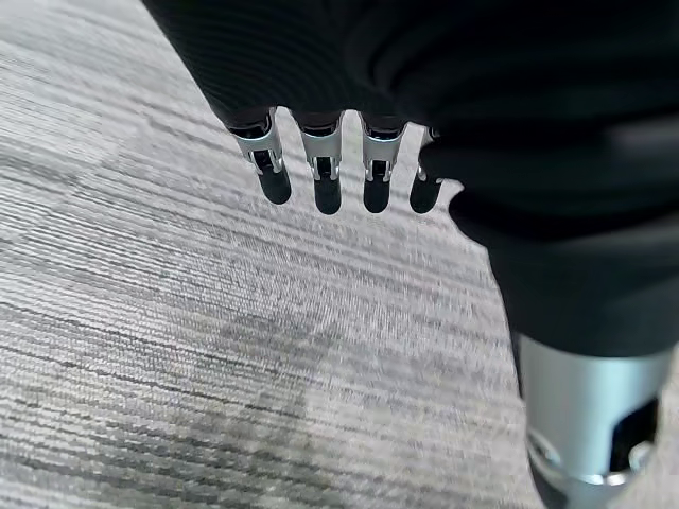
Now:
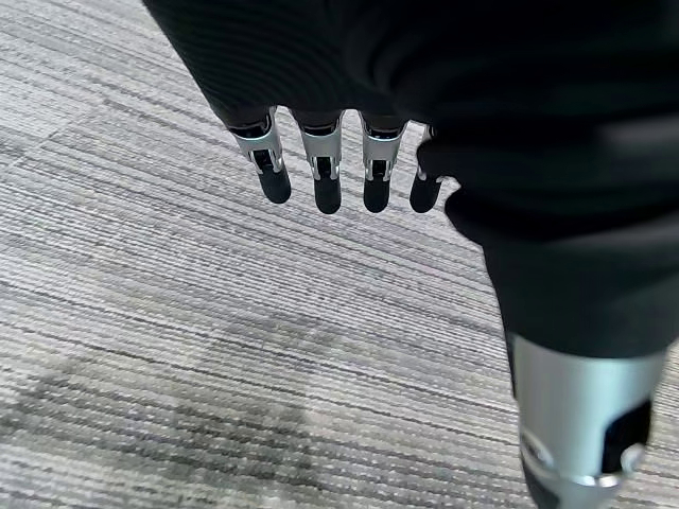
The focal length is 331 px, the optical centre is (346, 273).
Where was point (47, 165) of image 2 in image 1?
[103, 194]
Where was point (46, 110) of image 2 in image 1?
[95, 135]
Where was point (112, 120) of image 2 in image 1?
[161, 143]
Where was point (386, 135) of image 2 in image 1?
on the gripper
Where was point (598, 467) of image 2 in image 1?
on the gripper
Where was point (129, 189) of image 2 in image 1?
[187, 216]
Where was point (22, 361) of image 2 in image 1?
[104, 406]
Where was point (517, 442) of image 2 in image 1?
hidden
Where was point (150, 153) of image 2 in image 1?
[200, 177]
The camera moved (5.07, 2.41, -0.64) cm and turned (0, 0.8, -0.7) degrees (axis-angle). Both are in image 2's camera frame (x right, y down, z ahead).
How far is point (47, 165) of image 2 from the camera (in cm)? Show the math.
Match in image 1: (103, 194)
Lens distortion: small
With the camera's turn undone = (103, 194) rotated by (0, -0.8, 0.7) degrees = (97, 190)
Disparity in x = 97 − 47 = 50 px
Pixels from centre = 97 − 346 = -249 px
Depth = (focal length × move right − pixels from centre × move ahead) / disparity = (331 × 5.07 − (-249) × (-0.64)) / 50 = (1678.17 − 159.36) / 50 = 1518.81 / 50 = 30.4 cm
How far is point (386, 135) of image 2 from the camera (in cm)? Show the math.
Match in image 1: it moves with the camera, so can't triangulate
Estimated depth ≈ 14.0 cm
